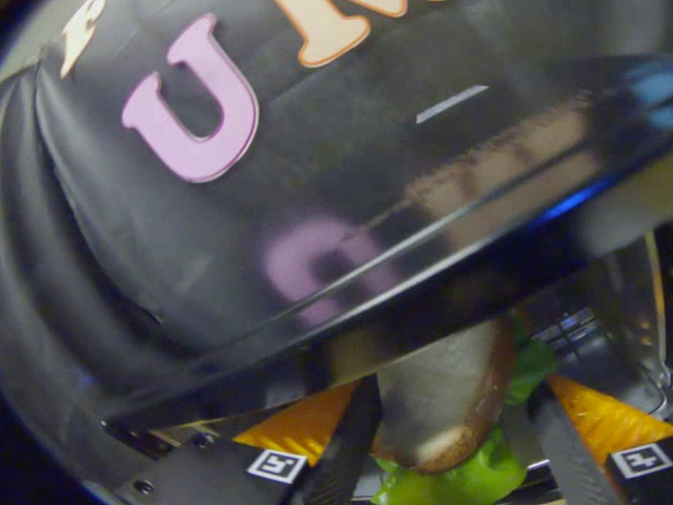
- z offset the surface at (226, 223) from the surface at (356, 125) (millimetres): 147
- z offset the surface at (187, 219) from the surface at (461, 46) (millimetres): 265
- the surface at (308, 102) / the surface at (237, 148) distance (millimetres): 159
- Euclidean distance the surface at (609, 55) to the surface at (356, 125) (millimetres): 462
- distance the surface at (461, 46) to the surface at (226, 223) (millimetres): 551
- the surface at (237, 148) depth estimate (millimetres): 572
